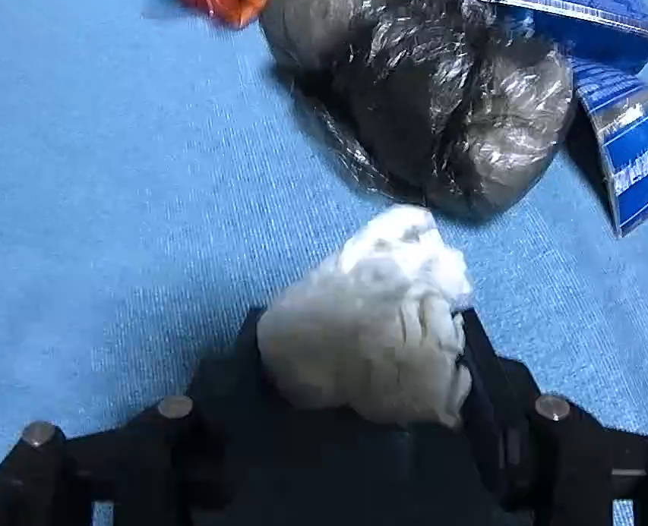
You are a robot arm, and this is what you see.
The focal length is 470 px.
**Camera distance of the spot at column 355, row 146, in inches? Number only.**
5.7

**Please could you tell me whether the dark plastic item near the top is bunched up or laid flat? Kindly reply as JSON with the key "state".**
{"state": "bunched up"}

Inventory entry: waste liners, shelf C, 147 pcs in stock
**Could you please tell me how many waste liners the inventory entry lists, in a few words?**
147 pcs

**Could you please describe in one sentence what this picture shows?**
A black gripper is at a crumpled white wad on a blue cloth, with a bunched-up dark plastic bag, blue packaging and a bit of something orange at the top.

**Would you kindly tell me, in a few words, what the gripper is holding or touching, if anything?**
A crumpled white wad

